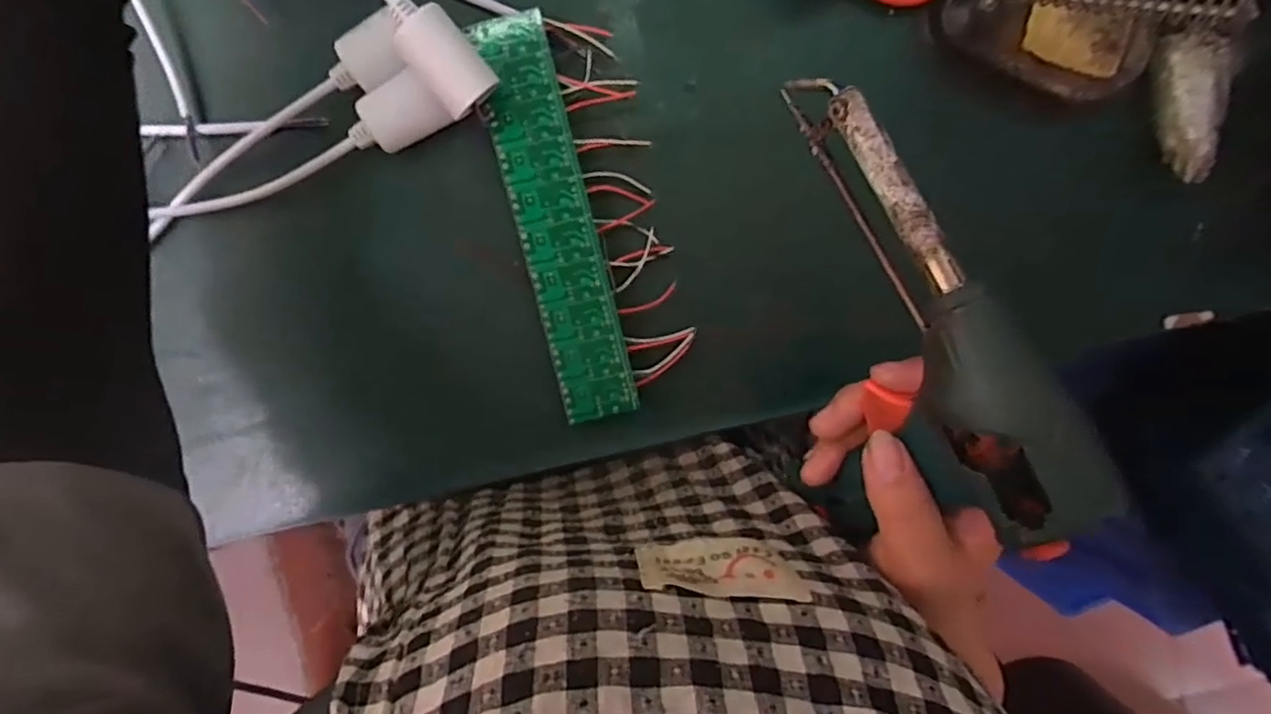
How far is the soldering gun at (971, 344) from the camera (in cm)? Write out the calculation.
Opposite edges: (781, 89), (1087, 529)
Actual size ≈ 18.9 cm
Size in the image = sqrt((1087 - 781)^2 + (529 - 89)^2) = 536 px
Focal length ≈ 680 px
Distance from the camera = focal length * actual size / size in the image = 680 * 18.9 / 536 = 24.0 cm
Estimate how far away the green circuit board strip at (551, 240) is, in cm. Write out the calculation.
Opposite edges: (499, 18), (605, 416)
Actual size ≈ 20.9 cm
Size in the image = sqrt((605 - 499)^2 + (416 - 18)^2) = 412 px
Distance from the camera = focal length * actual size / size in the image = 680 * 20.9 / 412 = 34.5 cm
